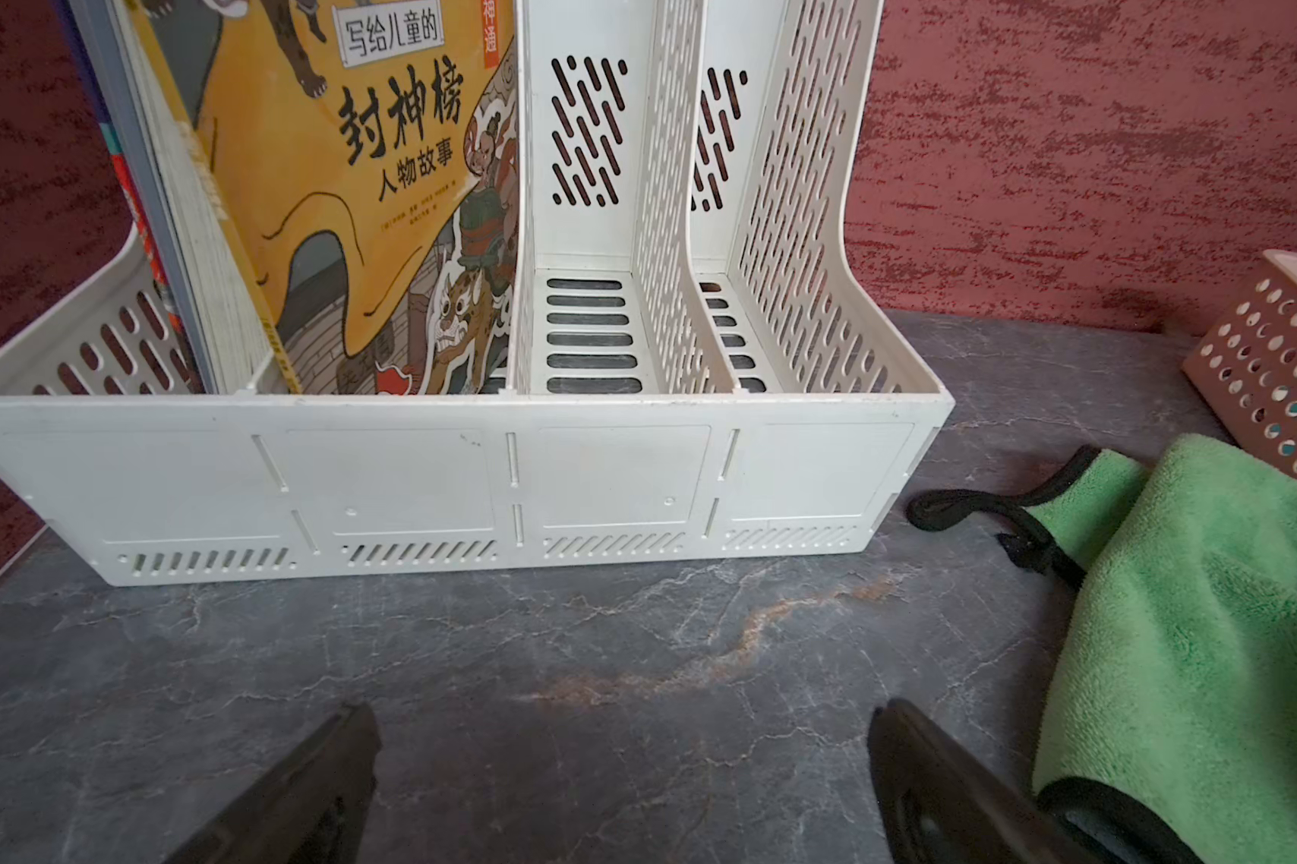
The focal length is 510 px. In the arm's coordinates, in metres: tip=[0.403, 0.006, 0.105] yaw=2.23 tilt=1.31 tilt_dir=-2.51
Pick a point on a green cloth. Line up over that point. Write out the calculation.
Green cloth: at (1203, 695)
Where the gripper would land: (596, 856)
Gap right in the picture ≈ 0.239 m
Gap up in the picture ≈ 0.049 m
Picture right, in the arm's axes = (cos(yaw), sin(yaw)) = (cos(2.23), sin(2.23)) = (-0.612, 0.790)
Picture up, in the arm's axes = (-sin(yaw), cos(yaw)) = (-0.790, -0.612)
Move = gap right * picture right + gap up * picture up = 0.239 * (-0.612, 0.790) + 0.049 * (-0.790, -0.612) = (-0.185, 0.159) m
Target = tip + move = (0.403, 0.006) + (-0.185, 0.159) = (0.218, 0.165) m
Length of the move = sqrt((-0.185)^2 + 0.159^2) = 0.244 m
Lined up before moving (within 0.02 m)? 0.244 >= 0.02, so no
